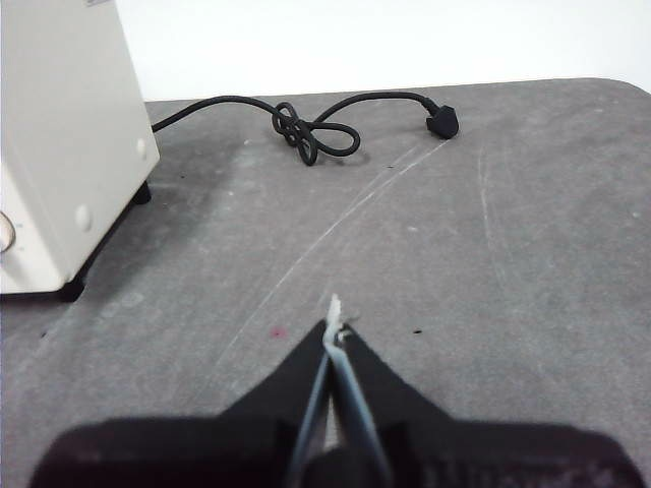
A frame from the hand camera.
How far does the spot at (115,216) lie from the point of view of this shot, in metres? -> 0.357 m
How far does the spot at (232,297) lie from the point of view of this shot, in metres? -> 0.323 m
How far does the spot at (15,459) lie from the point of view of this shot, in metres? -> 0.229 m
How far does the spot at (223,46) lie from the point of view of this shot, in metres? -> 0.669 m
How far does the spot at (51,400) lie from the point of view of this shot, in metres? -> 0.258 m
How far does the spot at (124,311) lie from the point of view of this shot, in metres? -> 0.317 m
